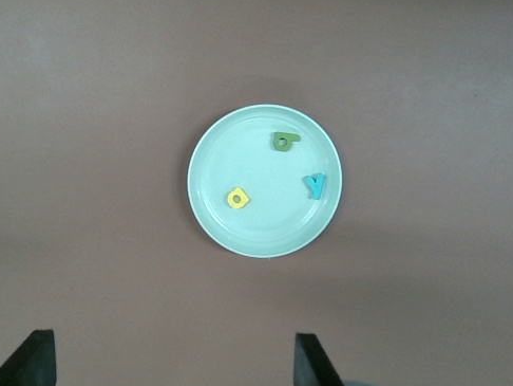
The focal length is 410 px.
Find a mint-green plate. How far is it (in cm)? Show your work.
Position in the image: (234, 157)
Opposite edges: (188, 181), (341, 181)
Size in the image = 341 - 188 = 153 px
Physical size ≈ 19.8 cm
Depth = focal length * physical size / size in the image = 410 * 19.8 / 153 = 53.1 cm
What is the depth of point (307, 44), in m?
0.521
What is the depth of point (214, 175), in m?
0.543
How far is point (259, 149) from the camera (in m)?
0.537
